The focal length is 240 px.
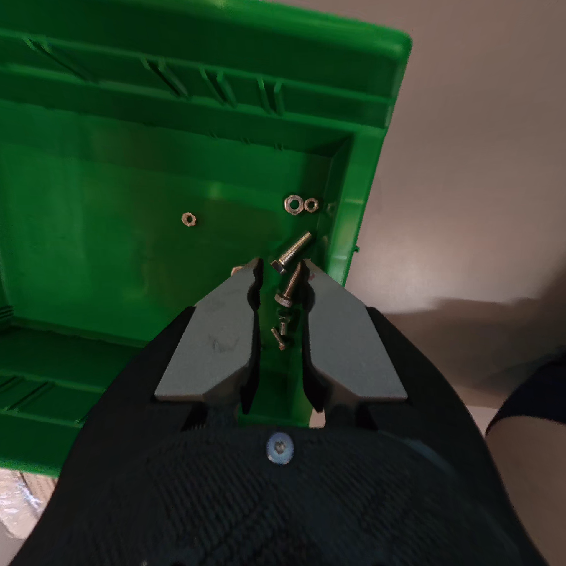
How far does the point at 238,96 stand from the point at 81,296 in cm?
21.0

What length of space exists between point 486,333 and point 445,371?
48mm

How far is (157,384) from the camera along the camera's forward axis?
6.6 centimetres

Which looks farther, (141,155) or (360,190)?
(141,155)

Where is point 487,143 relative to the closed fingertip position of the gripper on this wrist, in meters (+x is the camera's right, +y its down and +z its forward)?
(0.139, -0.079, 0.008)

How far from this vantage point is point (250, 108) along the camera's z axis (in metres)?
0.116

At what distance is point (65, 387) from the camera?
0.174 meters

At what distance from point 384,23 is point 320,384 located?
20.9cm

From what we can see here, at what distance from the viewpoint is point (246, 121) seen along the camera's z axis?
0.129 m

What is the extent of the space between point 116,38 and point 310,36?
70 mm

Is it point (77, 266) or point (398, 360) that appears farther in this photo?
point (77, 266)

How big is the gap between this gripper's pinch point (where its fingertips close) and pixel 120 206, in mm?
137

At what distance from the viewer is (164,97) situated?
11.9 cm

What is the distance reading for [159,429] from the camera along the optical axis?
0.185 feet

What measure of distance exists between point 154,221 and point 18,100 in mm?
112

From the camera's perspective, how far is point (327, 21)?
0.067 metres

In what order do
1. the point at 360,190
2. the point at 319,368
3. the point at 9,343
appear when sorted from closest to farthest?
the point at 319,368 → the point at 360,190 → the point at 9,343

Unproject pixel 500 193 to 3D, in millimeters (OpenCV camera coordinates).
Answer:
(155, -64, 169)

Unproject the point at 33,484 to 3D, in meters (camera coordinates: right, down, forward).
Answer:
(-0.311, 0.251, 0.296)

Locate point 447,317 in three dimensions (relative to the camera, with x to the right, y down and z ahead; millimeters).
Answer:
(139, 29, 200)

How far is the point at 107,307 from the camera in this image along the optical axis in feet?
0.693

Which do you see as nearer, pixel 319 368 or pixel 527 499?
pixel 319 368

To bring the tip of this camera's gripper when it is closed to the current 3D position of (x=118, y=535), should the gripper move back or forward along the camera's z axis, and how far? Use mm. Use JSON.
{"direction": "back", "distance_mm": 113}

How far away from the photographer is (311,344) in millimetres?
78

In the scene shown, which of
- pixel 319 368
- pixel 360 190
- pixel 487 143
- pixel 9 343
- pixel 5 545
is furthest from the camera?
pixel 5 545

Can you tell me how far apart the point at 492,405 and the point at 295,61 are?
30.8 centimetres

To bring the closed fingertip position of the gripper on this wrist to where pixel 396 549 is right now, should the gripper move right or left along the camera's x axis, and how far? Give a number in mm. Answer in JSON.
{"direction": "right", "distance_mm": 19}
